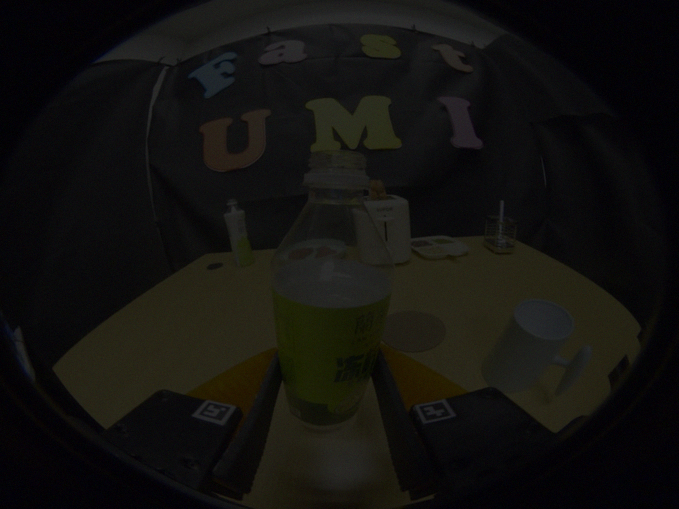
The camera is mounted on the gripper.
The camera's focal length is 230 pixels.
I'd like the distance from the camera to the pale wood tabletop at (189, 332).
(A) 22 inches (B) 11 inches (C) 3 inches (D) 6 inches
(B)
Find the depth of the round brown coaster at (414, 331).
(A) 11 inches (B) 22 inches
(A)
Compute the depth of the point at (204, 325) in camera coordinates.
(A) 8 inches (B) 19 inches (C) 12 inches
(C)
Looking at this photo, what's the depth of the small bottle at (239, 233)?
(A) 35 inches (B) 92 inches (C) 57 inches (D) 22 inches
(D)
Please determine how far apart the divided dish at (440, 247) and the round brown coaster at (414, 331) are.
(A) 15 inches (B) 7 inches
(A)
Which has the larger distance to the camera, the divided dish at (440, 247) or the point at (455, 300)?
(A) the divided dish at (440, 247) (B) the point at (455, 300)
(A)
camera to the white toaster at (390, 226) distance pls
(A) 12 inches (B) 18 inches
(B)
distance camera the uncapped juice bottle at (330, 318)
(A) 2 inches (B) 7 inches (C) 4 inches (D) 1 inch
(C)
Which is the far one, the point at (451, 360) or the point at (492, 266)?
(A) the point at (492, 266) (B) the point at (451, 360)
(A)
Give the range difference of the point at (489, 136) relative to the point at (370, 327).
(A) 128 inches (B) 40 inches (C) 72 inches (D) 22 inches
(D)
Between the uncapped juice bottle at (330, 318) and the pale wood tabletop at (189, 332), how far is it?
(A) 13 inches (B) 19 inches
(A)
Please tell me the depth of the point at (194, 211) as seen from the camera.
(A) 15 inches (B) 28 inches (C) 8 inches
(B)
